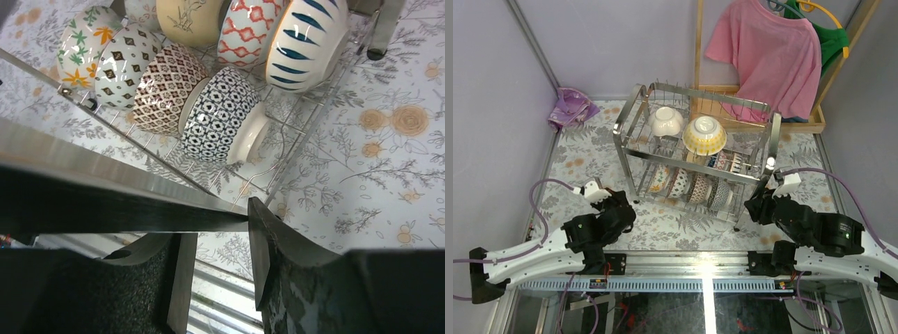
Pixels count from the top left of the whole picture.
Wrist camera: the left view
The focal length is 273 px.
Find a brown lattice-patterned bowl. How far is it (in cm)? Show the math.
Position in the image: (167, 86)
Edge pixels: (148, 131), (189, 50)
Size in the image = √((189 − 148)² + (131 − 50)²) = 91 px
True size ≈ 10.0 cm
Distance from the camera = focal length × true size ÷ size in the image = 273 × 10.0 ÷ 91 = 30.0 cm
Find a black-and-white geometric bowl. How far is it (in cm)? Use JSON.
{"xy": [219, 112], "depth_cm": 25.2}
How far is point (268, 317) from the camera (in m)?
0.088
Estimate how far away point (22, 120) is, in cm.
53.7
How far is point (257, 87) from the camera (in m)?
0.393
